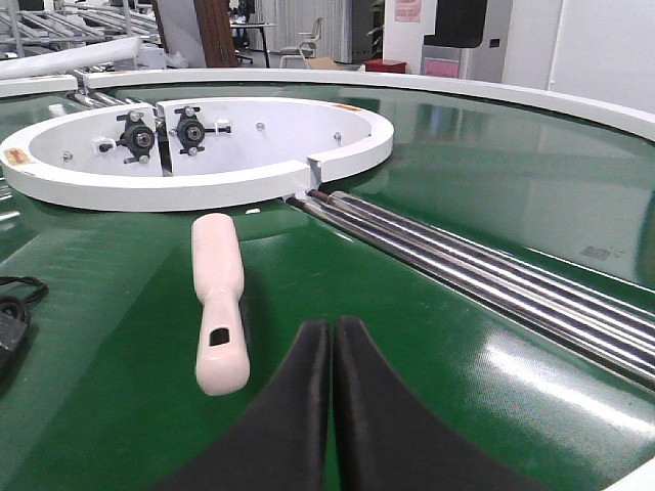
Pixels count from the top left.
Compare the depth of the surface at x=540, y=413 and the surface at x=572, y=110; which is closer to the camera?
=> The surface at x=540, y=413
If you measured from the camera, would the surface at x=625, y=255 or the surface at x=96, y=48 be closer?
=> The surface at x=625, y=255
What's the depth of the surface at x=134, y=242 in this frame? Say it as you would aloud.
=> Fifty-five centimetres
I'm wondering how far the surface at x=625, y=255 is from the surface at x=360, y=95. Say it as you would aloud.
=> One hundred two centimetres
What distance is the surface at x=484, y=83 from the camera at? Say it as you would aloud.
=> One hundred forty-six centimetres
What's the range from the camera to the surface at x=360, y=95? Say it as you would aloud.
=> One hundred forty-five centimetres
